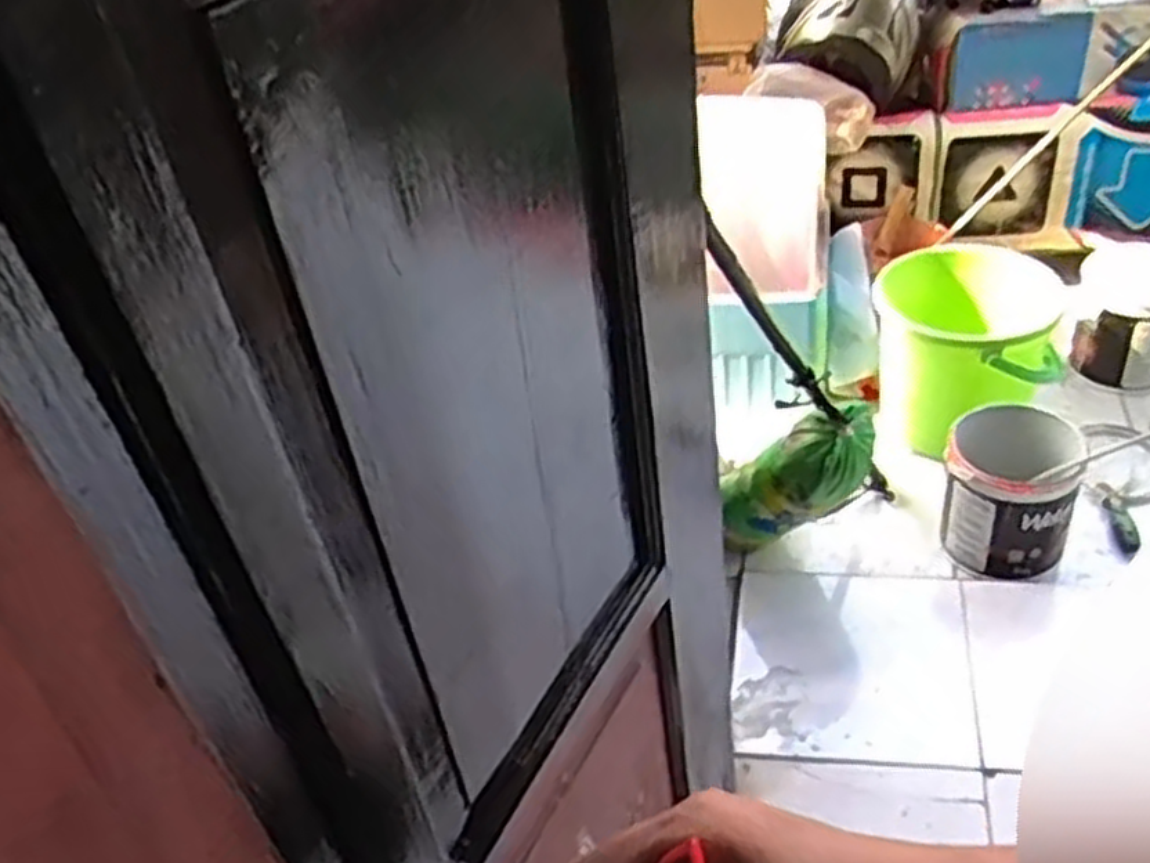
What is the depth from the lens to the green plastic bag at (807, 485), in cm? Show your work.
Edge pixels: (724, 535), (874, 427)
Physical size parallel to the image plane ≈ 23.2 cm
Size in pixels = √((874 − 724)² + (535 − 427)²) = 185 px
Focal length ≈ 1040 px
Depth = focal length × physical size / size in pixels = 1040 × 23.2 / 185 = 130.4 cm
